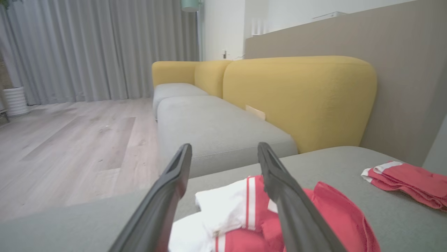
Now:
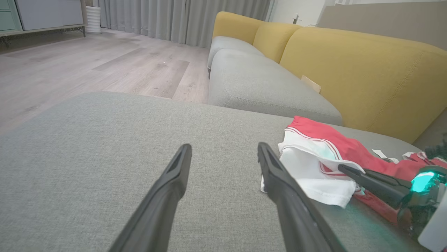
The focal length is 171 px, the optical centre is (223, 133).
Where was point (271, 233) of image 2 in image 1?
out of view
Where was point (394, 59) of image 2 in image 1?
[316, 77]
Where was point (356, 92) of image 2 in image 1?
[296, 112]
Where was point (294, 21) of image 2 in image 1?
[224, 56]
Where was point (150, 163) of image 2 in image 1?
out of view
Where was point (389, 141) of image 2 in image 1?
[343, 157]
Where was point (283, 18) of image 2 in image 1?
[214, 55]
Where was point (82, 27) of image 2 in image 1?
[4, 113]
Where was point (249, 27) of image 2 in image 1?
[186, 69]
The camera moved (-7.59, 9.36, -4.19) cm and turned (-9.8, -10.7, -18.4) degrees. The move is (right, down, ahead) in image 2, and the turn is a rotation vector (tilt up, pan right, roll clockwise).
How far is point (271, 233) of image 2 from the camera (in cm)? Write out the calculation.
Same point in image 1: out of view, so can't triangulate
Depth ≈ 18.8 cm
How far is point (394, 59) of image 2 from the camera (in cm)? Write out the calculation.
Same point in image 1: (316, 77)
Lens distortion: too large to triangulate
Depth ≈ 60.5 cm
